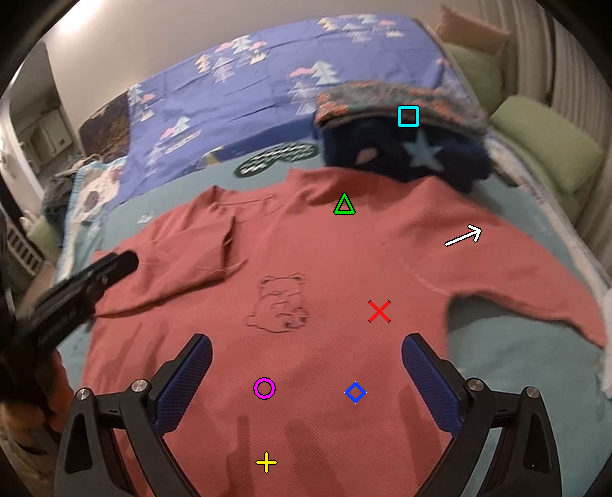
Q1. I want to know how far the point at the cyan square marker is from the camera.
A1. About 7.6 inches.

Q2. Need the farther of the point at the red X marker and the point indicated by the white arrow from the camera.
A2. The point indicated by the white arrow.

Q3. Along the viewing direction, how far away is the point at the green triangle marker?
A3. About 9.5 inches.

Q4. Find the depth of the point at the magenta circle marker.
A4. About 5.5 inches.

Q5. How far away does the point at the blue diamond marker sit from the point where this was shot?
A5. About 5.1 inches.

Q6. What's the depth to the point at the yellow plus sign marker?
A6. About 4.3 inches.

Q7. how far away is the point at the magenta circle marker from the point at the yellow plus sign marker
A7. About 2.0 inches.

